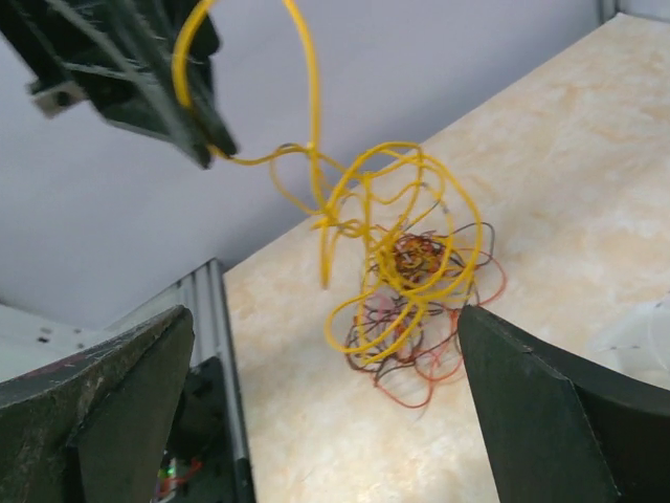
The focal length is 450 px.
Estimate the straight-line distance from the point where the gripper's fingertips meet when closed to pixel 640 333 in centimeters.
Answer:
26.4

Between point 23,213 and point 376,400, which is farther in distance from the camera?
point 23,213

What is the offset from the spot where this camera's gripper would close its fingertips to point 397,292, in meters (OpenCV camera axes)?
(0.072, 0.025, 0.358)

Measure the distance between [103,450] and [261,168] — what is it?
24.43 inches

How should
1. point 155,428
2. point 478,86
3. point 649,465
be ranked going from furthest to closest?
point 478,86
point 155,428
point 649,465

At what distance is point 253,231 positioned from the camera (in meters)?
0.743

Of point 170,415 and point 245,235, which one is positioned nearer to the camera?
point 170,415

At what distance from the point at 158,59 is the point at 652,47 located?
2.158ft

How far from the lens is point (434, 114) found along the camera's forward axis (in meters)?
0.709

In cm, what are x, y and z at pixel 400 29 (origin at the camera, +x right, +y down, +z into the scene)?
(9.1, -30.7, 62.6)

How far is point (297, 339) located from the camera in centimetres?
54.4

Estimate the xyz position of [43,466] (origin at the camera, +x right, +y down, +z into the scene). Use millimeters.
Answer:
(-47, 35, 73)

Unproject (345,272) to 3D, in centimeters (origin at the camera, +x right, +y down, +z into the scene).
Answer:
(1.4, 2.7, 57.6)

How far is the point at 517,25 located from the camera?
66.7 cm

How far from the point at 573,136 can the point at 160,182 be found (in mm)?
551

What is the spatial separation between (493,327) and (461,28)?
2.107 feet

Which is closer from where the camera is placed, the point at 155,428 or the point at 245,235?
the point at 155,428

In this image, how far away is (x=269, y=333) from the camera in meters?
0.574

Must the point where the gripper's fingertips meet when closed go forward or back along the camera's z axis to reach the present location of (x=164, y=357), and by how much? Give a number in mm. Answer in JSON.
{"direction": "back", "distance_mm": 24}

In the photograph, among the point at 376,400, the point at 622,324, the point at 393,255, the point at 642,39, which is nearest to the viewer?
the point at 622,324

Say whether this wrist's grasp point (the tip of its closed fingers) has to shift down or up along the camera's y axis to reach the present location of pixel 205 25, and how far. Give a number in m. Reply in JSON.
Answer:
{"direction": "up", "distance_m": 0.117}

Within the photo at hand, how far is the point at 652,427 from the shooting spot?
0.060 metres

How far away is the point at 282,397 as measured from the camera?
0.498 metres

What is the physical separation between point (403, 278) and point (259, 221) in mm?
329

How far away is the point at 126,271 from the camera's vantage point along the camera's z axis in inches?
28.36

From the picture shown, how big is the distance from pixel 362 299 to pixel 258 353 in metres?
0.150

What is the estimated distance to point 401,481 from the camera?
377 mm
